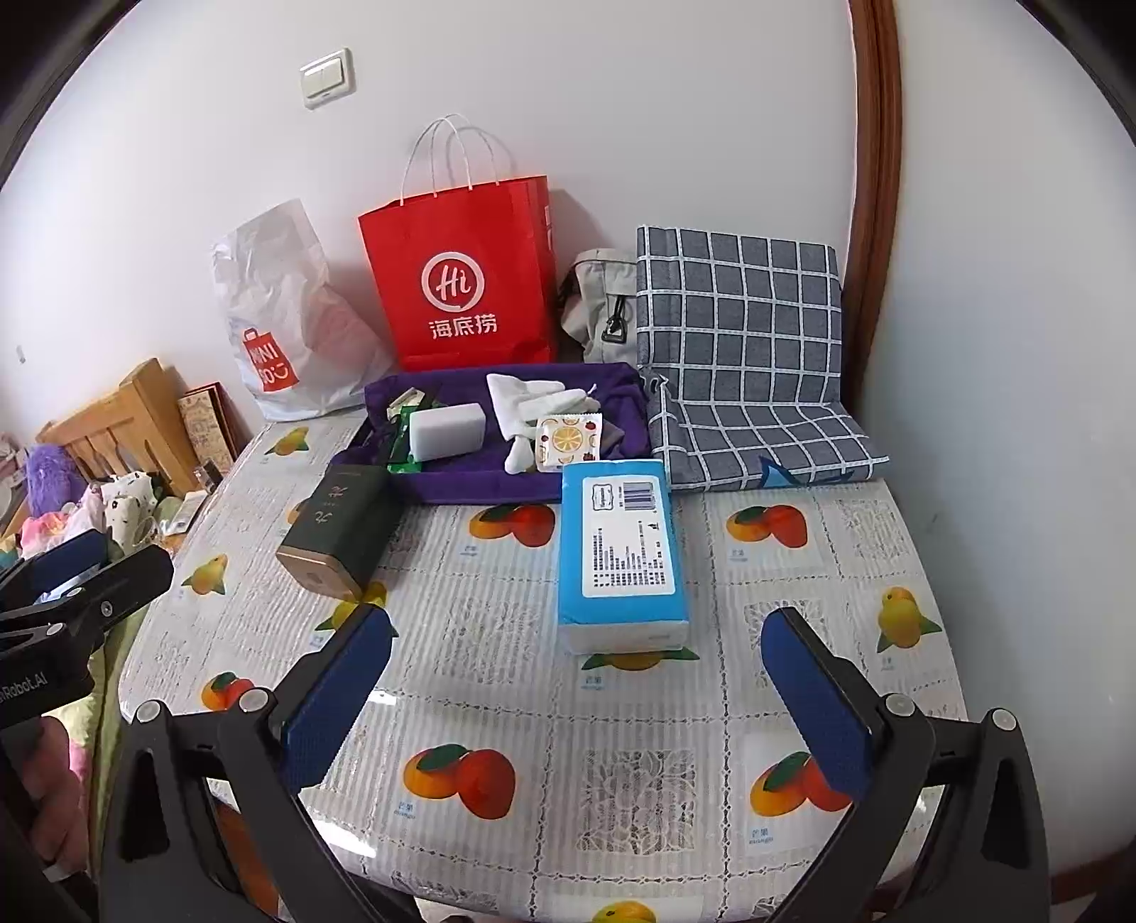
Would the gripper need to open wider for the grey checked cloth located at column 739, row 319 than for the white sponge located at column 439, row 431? Yes
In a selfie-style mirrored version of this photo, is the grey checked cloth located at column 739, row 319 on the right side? No
